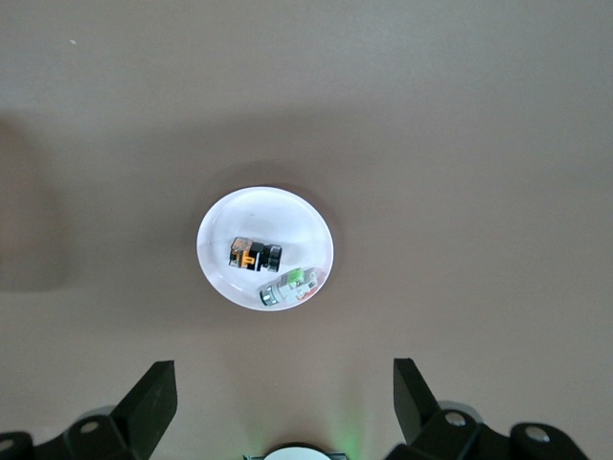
1. How wide must the gripper open to fit around the plate at column 269, row 216? Tell me briefly.
Approximately 18.4 cm.
